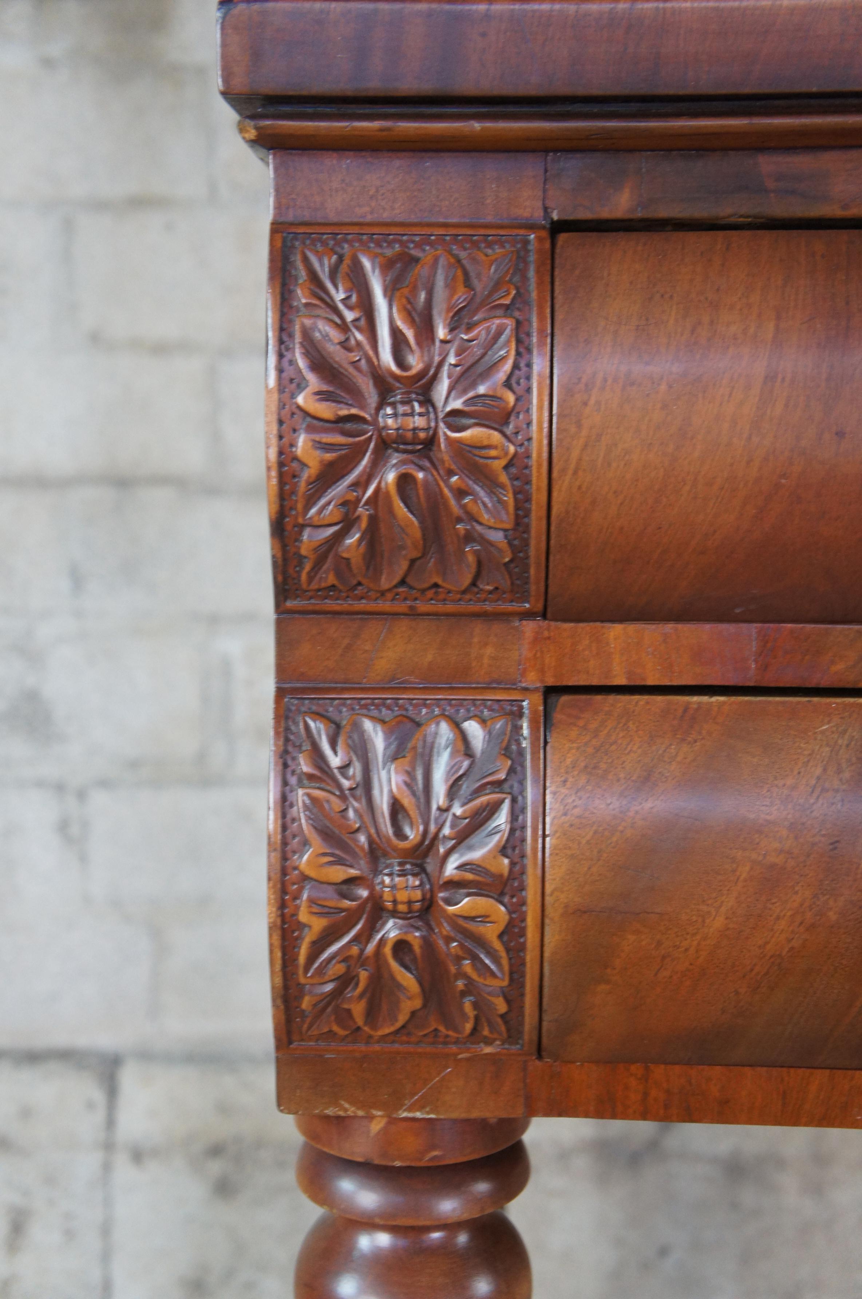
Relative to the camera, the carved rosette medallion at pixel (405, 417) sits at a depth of 0.55 metres.
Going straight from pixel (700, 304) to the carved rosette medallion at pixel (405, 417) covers 0.11 metres.
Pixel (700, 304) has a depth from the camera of 0.55 metres.
